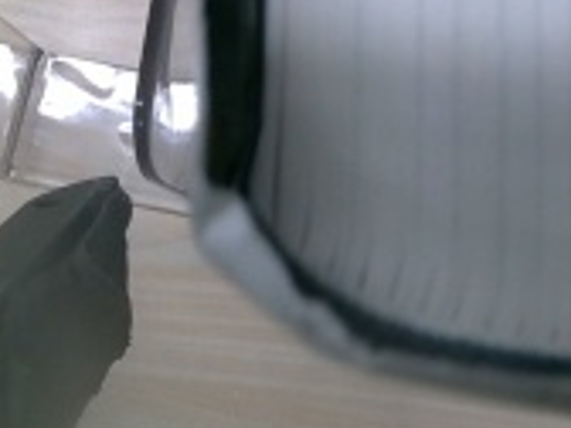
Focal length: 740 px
Is the surface at column 236, row 361 more distant from the camera than 39cm? (Y/N)
Answer: N.
distance camera the surface at column 62, row 161
Measure in cm. Leave out the unit.
Answer: 26.3
Quick sanity check: the surface at column 419, row 392 more than 39cm out from the camera? (Y/N)
Answer: N.
Straight-line distance, the surface at column 491, row 412 to the surface at column 144, row 310? Measure in cm. Leave out the unit.
Answer: 12.1
Give me the depth of the surface at column 144, row 310. Measure in cm. Leave out the unit.
Answer: 25.7
Tell me the distance between the surface at column 134, row 402 and the surface at column 236, row 361. Measure in cm. Leave out the unit.
Answer: 3.7
